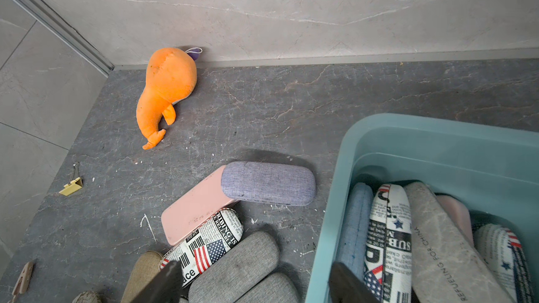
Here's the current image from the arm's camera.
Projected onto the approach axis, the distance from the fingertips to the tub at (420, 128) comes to 4.3 in.
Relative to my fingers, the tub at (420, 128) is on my right.
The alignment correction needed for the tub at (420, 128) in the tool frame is 5.6 in to the right and 1.0 in up.
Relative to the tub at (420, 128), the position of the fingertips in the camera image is lower.
